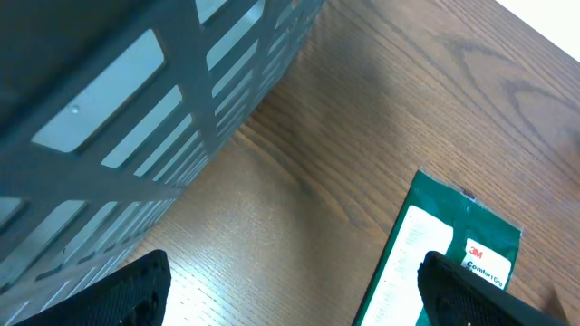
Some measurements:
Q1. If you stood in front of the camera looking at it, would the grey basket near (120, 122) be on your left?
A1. No.

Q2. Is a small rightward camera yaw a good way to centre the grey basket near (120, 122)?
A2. No.

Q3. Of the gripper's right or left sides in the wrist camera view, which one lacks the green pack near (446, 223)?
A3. Left.

